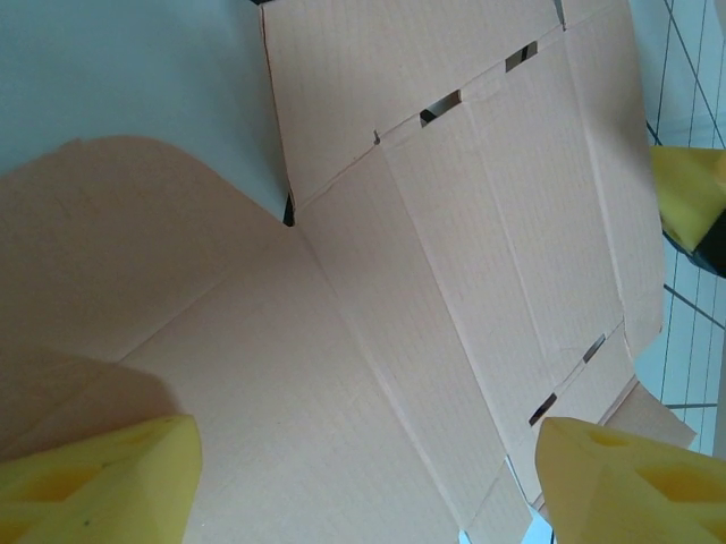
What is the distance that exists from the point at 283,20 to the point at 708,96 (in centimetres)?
51.2

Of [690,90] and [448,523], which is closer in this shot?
[448,523]

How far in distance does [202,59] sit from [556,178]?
155mm

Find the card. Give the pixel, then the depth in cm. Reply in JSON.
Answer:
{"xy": [374, 341], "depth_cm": 13.7}

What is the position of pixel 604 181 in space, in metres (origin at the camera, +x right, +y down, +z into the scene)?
(0.120, -0.046, 0.219)

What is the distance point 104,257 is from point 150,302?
0.040 feet

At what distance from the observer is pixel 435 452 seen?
16.1cm

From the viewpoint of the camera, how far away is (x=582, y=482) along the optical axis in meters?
0.076

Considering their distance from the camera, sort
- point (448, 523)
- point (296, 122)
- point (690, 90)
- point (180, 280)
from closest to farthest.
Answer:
point (180, 280) < point (296, 122) < point (448, 523) < point (690, 90)

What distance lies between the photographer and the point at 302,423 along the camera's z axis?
119 mm

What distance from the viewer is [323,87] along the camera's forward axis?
0.393ft

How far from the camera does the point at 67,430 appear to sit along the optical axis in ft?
0.268

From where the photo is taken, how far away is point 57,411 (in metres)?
0.080

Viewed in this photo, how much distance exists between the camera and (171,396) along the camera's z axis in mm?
94

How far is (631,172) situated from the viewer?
0.233m

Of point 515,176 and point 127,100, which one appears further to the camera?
point 515,176

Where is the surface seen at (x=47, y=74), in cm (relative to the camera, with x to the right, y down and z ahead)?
(-5.6, -3.6, 7.9)
